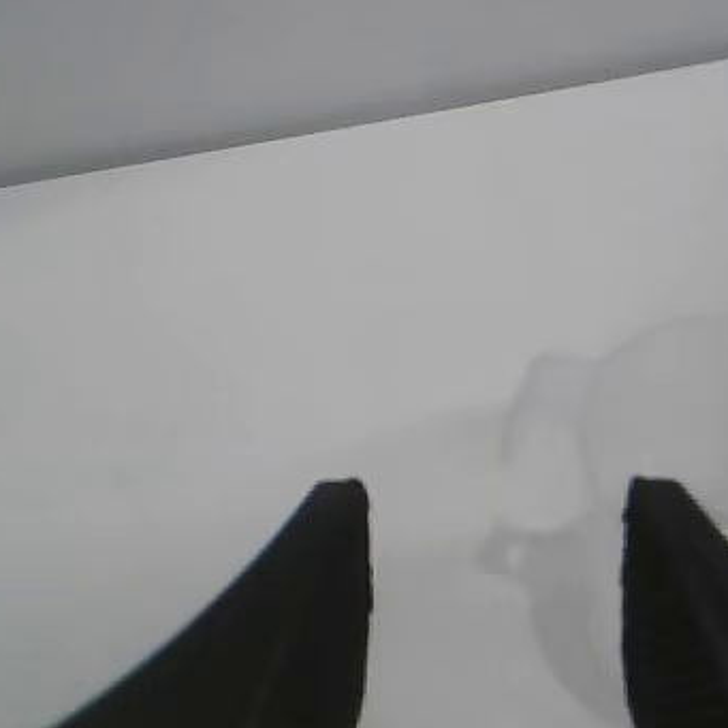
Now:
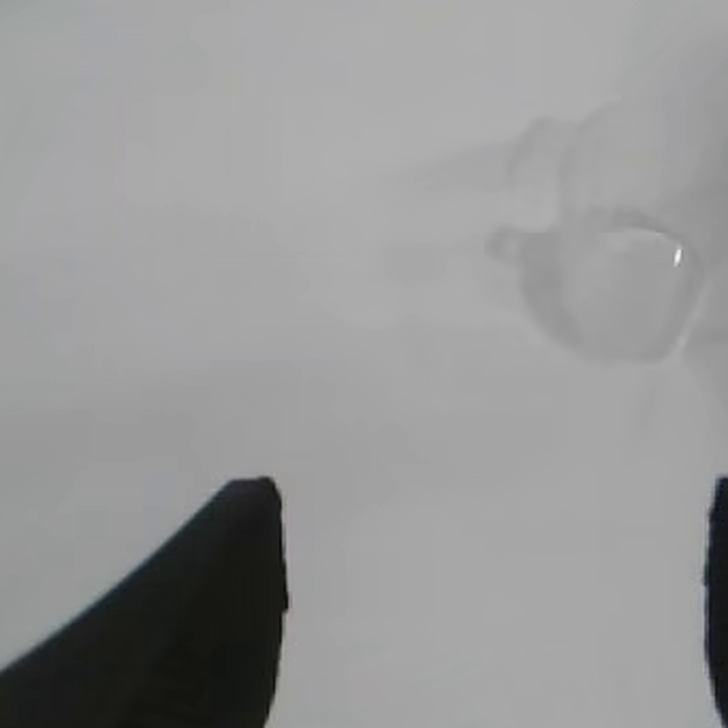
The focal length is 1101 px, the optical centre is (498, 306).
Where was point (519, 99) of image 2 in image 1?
[515, 356]
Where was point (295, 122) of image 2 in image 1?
[211, 398]
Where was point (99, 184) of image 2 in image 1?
out of view
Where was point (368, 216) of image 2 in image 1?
hidden
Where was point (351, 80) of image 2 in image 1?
[290, 342]
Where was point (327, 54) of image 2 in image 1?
[261, 312]
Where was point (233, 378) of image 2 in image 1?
out of view
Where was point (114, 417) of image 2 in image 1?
out of view
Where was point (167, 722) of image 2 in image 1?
on the gripper
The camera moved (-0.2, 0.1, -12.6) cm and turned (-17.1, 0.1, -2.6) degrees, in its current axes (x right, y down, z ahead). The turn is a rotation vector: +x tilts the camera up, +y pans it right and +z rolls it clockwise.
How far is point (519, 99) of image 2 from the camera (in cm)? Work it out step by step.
Match in image 1: (515, 356)
Lens distortion: small
Corrected for the turn = (515, 356) rotated by (17.1, -0.1, 2.6) degrees = (519, 22)
Disparity in y = 22 - 99 = -77 px
Pixels from centre = 22 - 306 = -284 px
Depth = (focal length * move down - pixels from centre * move ahead) / disparity = (1101 * 0.1 - (-284) * (-12.6)) / (-77) = (110.1 - 3578.4) / (-77) = -3468.3 / (-77) = 45.0 cm
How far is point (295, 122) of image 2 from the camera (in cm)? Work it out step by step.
Match in image 1: (211, 398)
Lens distortion: small
Corrected for the turn = (211, 398) rotated by (17.1, -0.1, 2.6) degrees = (206, 52)
Disparity in x = 206 - 295 = -89 px
Pixels from centre = 206 - 498 = -292 px
Depth = (focal length * move right - pixels from centre * move ahead) / disparity = (1101 * (-0.2) - (-292) * (-12.6)) / (-89) = (-220.2 - 3679.2) / (-89) = -3899.4 / (-89) = 43.8 cm
